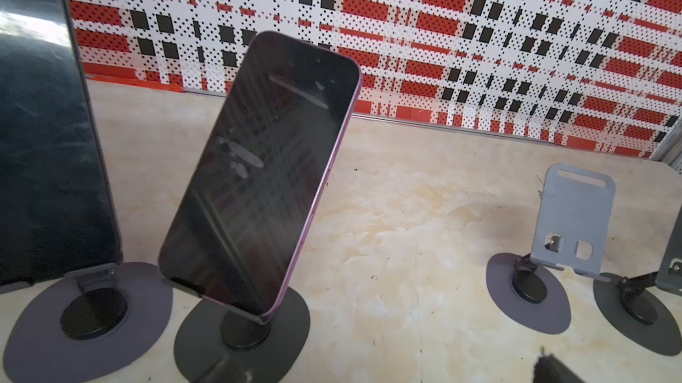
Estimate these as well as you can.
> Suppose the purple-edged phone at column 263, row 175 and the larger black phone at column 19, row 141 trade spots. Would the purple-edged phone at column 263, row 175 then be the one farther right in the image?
no
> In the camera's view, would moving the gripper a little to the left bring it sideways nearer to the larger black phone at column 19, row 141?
yes
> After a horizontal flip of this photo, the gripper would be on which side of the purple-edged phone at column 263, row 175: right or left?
left
